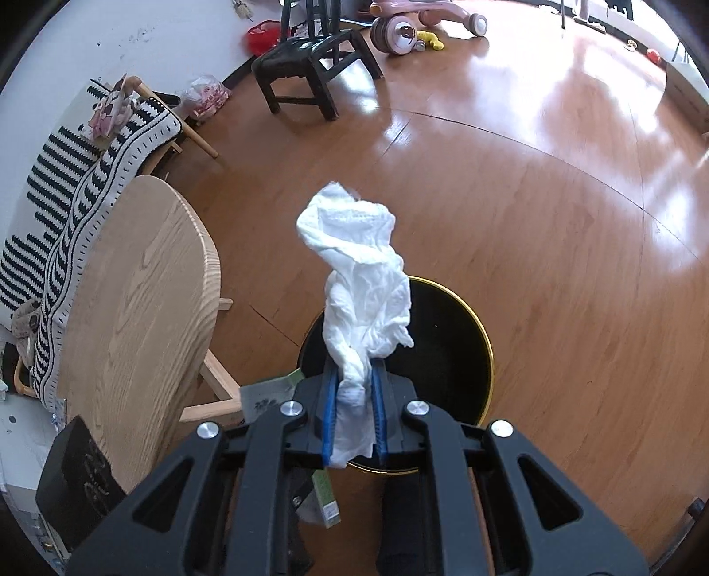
Please tell me the depth of the floor near [553, 265] as seen from the camera. Give it in inches.
Answer: approximately 19.2 inches
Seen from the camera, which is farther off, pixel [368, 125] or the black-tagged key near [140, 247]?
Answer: can't see any black-tagged key
What's nearer the camera in this picture, pixel [196, 170] or pixel [325, 110]?
Answer: pixel [325, 110]
At which pixel can you see the crumpled paper tissue, and how far away, in inches?
Answer: [364, 283], 4.2 inches
Locate a round black trash bin and estimate the distance from the camera (inches).
Answer: [461, 336], 12.3 inches
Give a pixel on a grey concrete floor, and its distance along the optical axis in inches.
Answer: no grey concrete floor in this image
